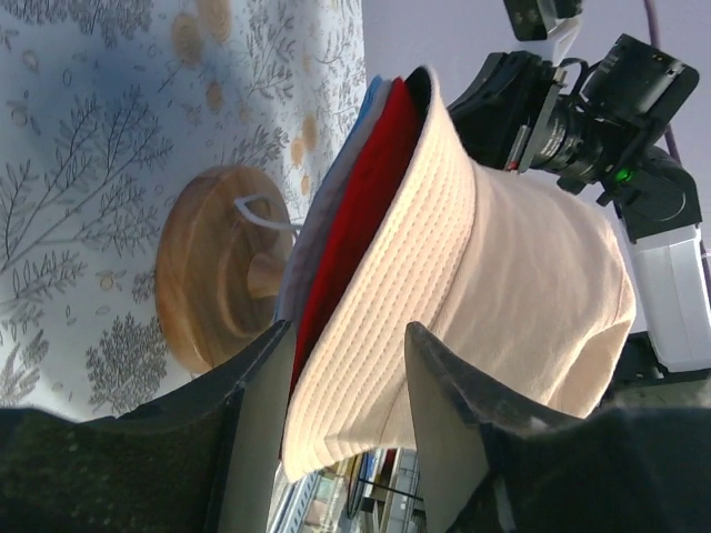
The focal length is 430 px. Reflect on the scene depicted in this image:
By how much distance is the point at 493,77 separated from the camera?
34.3 centimetres

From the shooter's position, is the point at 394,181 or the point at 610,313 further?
the point at 610,313

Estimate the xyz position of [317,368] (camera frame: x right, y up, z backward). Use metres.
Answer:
(-0.017, -0.038, -0.174)

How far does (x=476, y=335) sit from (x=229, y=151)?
223 millimetres

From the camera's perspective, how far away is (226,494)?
73mm

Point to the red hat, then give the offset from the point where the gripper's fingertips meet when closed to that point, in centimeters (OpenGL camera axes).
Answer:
[361,212], offset (0.5, 4.4, -3.1)

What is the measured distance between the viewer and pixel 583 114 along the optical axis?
365 mm

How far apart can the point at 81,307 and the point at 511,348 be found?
20.6 centimetres

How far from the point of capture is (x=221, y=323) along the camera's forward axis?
281 millimetres

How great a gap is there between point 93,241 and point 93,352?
5.6 centimetres

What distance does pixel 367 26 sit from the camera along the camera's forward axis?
2.102 ft

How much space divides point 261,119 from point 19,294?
232 millimetres

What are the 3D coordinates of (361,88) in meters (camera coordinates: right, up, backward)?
(0.004, 0.270, -0.629)

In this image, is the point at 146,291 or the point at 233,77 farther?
the point at 233,77

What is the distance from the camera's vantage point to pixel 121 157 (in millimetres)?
220

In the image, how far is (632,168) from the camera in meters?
0.37

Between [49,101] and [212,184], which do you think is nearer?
[49,101]

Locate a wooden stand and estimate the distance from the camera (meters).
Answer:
(217, 283), 0.272 meters

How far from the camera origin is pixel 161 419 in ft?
0.22
